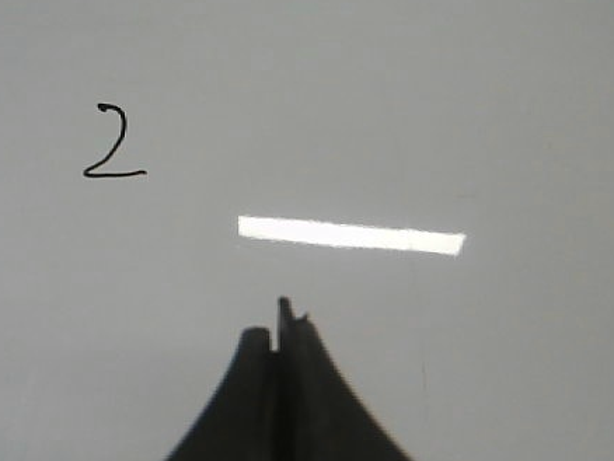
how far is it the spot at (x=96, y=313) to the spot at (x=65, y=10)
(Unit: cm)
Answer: 17.2cm
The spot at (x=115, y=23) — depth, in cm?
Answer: 38.2cm
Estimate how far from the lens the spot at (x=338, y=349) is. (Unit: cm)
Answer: 36.9cm
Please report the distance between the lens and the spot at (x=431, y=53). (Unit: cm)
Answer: 38.3cm
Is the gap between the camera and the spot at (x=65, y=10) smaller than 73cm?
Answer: yep
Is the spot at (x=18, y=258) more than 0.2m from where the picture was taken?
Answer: yep
